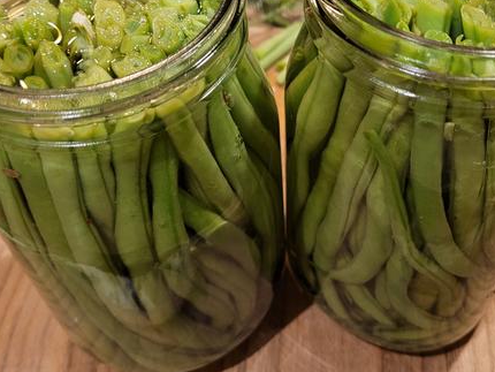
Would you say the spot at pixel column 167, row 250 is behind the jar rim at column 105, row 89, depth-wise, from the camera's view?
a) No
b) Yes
b
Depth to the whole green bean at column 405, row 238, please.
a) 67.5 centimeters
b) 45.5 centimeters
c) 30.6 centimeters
c
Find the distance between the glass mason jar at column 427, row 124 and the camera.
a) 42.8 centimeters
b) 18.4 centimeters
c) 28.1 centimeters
c
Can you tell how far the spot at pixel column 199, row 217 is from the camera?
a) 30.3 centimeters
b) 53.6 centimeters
a
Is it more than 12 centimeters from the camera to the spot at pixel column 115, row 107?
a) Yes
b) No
a
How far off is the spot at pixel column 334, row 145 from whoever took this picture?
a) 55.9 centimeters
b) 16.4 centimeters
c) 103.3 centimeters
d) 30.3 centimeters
d
